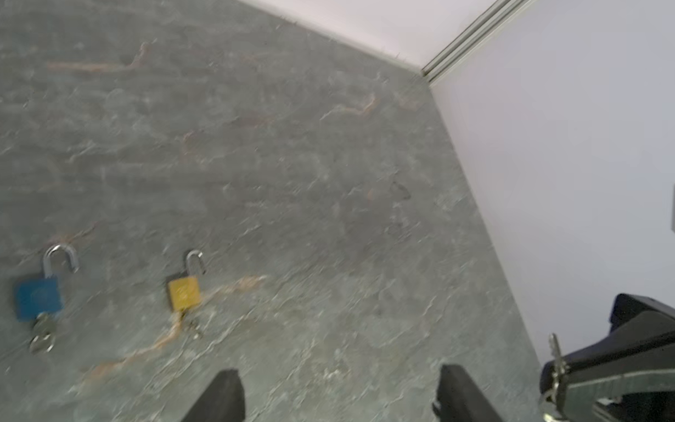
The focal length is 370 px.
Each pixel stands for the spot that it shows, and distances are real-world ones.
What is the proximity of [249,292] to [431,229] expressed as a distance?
13.60 inches

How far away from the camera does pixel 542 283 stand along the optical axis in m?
0.706

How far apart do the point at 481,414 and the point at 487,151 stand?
2.552 feet

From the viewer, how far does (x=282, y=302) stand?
404mm

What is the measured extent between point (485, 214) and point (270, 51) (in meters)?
0.528

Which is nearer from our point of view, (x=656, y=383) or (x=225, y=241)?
(x=656, y=383)

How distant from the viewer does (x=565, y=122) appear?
68.0 centimetres

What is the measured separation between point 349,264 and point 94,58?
1.181ft

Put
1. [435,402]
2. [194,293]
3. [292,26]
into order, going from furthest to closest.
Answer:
1. [292,26]
2. [435,402]
3. [194,293]

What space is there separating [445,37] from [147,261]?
2.467 feet

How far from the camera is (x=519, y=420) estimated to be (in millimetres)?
573

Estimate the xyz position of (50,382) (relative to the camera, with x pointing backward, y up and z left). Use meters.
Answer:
(-0.269, -0.112, 0.203)

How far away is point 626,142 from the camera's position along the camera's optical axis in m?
0.616

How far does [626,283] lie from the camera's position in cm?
61.9

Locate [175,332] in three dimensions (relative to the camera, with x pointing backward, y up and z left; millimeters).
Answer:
(-329, -97, 141)

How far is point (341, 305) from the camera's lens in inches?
17.69

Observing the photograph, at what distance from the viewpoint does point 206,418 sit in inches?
3.05

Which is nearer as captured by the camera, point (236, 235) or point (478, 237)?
point (236, 235)

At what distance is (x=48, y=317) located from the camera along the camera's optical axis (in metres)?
0.277

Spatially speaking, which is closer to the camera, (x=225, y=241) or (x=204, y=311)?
(x=204, y=311)

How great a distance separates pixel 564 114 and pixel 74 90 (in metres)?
0.758

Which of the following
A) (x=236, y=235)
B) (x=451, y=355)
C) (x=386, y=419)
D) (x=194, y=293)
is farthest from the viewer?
(x=451, y=355)

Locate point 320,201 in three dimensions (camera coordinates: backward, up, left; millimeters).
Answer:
(-493, 14, 22)
